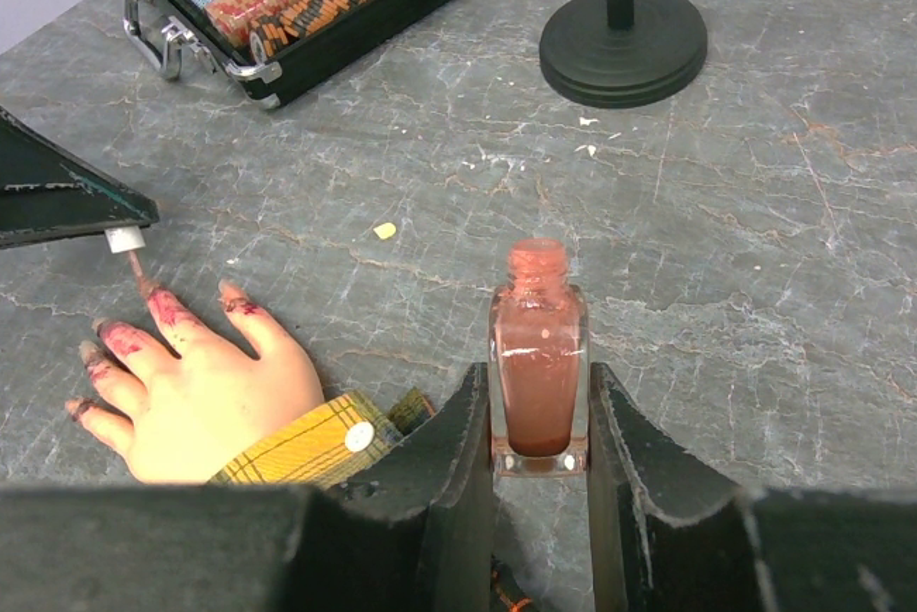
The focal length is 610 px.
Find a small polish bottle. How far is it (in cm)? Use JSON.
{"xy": [538, 340], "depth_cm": 11.9}
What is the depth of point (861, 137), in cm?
34.1
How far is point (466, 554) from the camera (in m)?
0.09
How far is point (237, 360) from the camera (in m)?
0.28
